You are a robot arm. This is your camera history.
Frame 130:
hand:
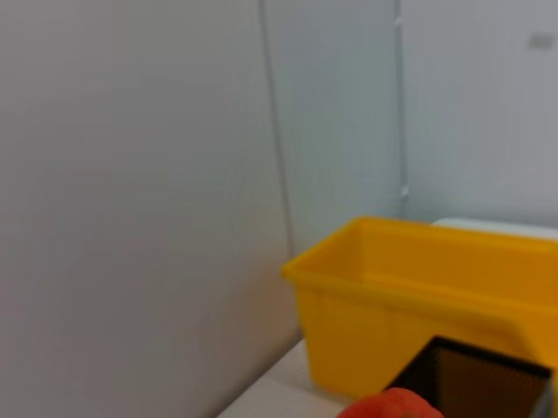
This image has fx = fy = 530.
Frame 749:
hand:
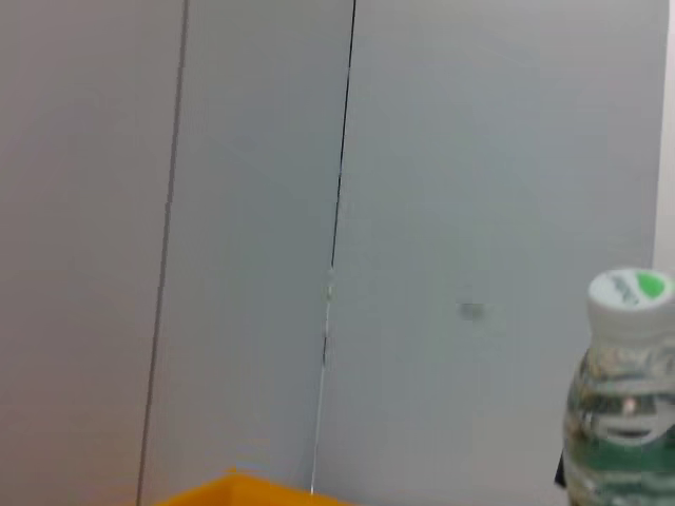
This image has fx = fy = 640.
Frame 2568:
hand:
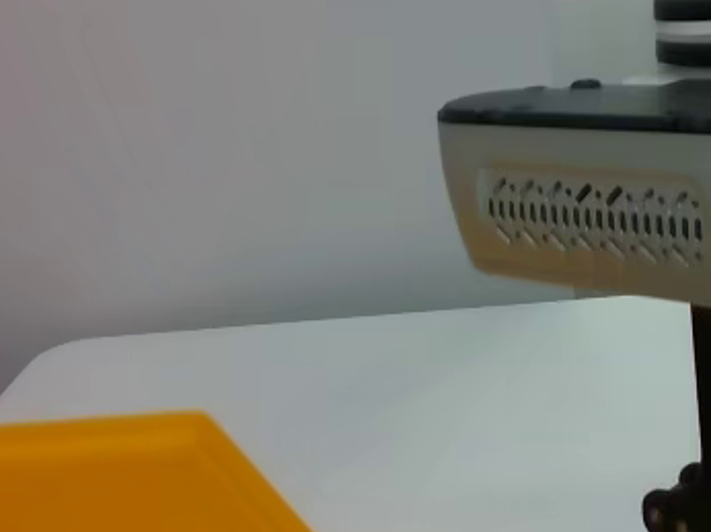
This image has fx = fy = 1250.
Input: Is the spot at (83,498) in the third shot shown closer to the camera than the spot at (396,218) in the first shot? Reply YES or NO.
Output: YES
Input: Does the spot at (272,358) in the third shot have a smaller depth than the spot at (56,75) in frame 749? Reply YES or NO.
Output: NO
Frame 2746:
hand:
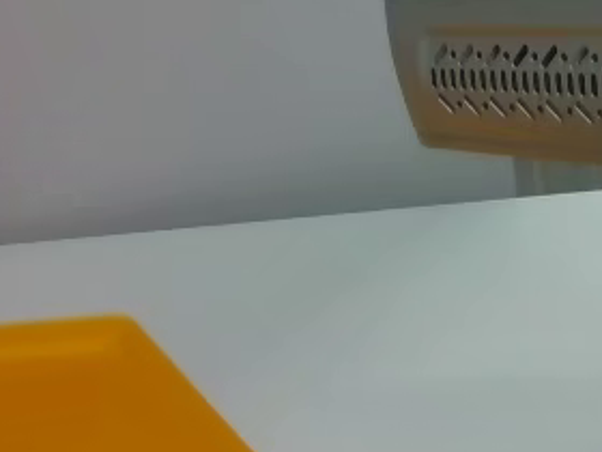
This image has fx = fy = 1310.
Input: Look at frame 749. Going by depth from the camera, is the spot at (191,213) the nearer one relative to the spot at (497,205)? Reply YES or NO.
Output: YES
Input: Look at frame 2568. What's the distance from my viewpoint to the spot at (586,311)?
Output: 28.3 inches
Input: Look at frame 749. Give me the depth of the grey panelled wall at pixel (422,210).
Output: 32.9 inches
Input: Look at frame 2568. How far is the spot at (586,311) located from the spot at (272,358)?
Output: 7.3 inches
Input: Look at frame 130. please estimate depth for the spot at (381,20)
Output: 29.3 inches
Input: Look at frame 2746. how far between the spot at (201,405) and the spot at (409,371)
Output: 7.4 inches
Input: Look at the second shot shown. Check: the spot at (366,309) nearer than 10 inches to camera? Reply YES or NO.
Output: NO
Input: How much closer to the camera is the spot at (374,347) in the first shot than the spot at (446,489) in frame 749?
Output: 15.9 inches
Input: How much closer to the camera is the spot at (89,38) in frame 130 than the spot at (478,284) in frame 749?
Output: 19.0 inches
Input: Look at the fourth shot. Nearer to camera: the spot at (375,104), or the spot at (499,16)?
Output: The spot at (499,16)
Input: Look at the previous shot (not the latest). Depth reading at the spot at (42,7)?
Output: 29.2 inches
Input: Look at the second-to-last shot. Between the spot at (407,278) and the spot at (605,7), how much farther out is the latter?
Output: 52.4 inches
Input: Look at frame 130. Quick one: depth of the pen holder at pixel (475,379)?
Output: 13.0 inches
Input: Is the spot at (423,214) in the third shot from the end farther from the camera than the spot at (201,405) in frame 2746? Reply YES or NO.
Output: YES
